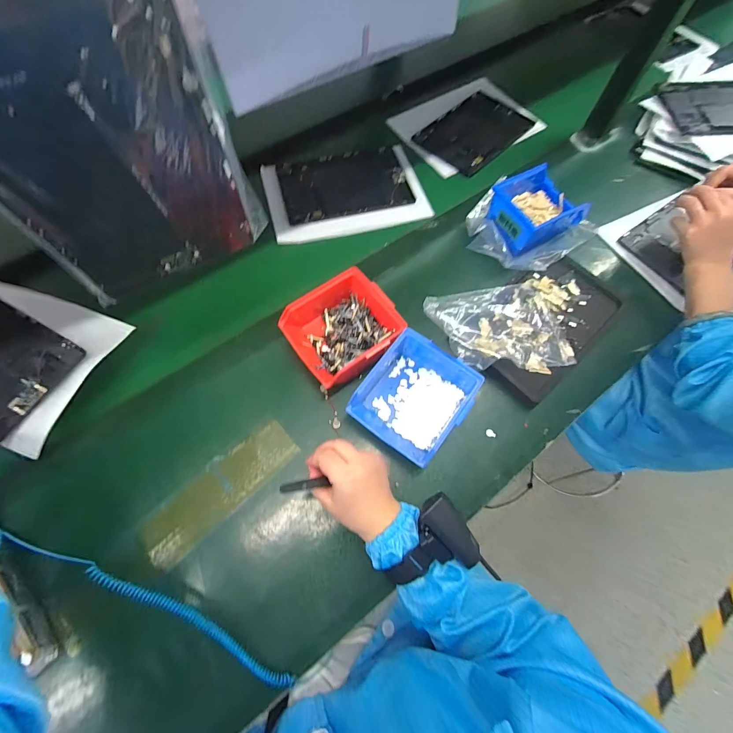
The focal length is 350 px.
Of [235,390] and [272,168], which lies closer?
[235,390]

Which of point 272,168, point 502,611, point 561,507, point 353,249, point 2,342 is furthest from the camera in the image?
point 561,507

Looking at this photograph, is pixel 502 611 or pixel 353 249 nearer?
pixel 502 611

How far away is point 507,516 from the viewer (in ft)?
3.494

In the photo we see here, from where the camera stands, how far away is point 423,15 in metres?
0.643

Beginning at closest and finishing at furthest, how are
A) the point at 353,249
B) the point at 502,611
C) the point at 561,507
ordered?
the point at 502,611 < the point at 353,249 < the point at 561,507

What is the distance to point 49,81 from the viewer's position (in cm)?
20.0

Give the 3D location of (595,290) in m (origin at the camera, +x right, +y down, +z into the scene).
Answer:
(0.358, -0.119, 0.544)

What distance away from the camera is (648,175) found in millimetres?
666

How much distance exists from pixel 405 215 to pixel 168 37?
1.477 feet

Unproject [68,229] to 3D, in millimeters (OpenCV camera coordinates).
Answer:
(-237, -109, 277)

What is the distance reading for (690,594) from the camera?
0.846 meters

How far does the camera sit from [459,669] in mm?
296

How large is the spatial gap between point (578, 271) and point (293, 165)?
1.766 ft

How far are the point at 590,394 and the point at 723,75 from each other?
0.767 metres

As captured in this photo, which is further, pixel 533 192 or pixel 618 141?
pixel 618 141

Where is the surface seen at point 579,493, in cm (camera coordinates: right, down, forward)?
(65.0, 38.7, 106.5)

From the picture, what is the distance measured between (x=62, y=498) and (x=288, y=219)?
51.9 centimetres

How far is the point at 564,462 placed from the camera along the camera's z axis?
1080 millimetres

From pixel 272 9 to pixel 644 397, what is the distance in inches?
34.18

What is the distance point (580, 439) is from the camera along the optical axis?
0.805m

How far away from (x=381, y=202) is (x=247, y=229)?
1.107ft

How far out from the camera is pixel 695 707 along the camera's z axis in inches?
30.08
